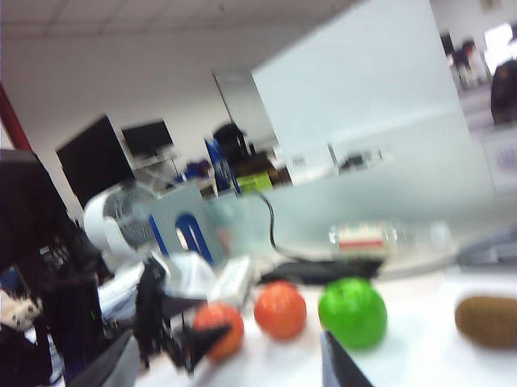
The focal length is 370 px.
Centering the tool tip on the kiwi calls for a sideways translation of 21.6 cm to the right.
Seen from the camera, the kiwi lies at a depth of 34.9 cm.
